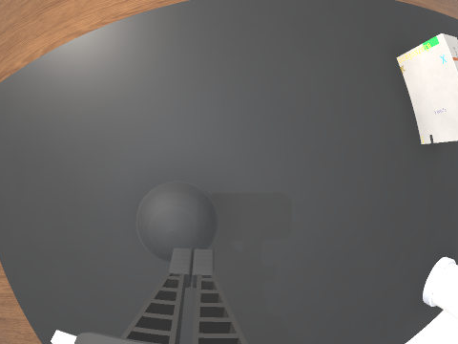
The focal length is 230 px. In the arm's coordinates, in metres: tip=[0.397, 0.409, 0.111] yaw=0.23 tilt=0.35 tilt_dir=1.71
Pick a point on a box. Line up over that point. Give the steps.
Box: pixel (442, 91)
Going straight down, the gripper lands at: (195, 231)
Gap right in the picture ≈ 0.287 m
Gap up in the picture ≈ 0.150 m
Picture right, in the arm's axes = (cos(yaw), sin(yaw)) = (cos(0.23), sin(0.23)) = (0.974, 0.228)
Picture up, in the arm's axes = (-sin(yaw), cos(yaw)) = (-0.228, 0.974)
Move = gap right × picture right + gap up × picture up = 0.287 × (0.974, 0.228) + 0.150 × (-0.228, 0.974) = (0.245, 0.212) m
New position = tip + move = (0.397, 0.409) + (0.245, 0.212) = (0.642, 0.621) m
Length of the move = √(0.245² + 0.212²) = 0.324 m
Already lined up (within 0.02 m)? 0.324 ≥ 0.02, so no
